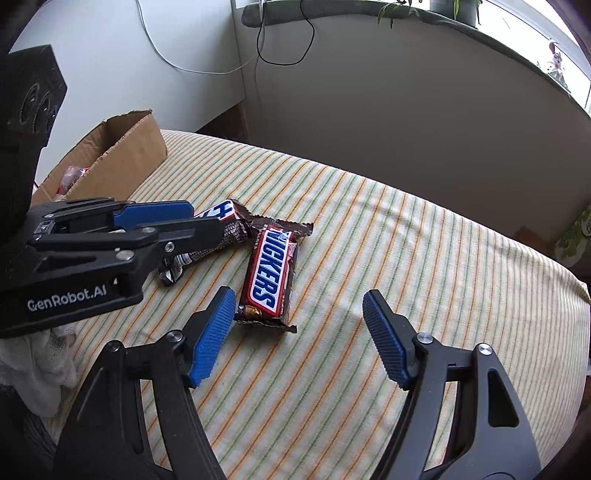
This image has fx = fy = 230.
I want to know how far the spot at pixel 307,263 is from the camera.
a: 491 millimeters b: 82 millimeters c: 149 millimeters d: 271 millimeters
c
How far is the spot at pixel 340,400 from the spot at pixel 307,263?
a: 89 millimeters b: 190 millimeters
a
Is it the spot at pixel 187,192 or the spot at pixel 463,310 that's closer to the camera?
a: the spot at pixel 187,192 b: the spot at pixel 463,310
b
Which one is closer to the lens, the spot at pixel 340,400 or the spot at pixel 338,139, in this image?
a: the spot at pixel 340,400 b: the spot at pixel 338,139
a
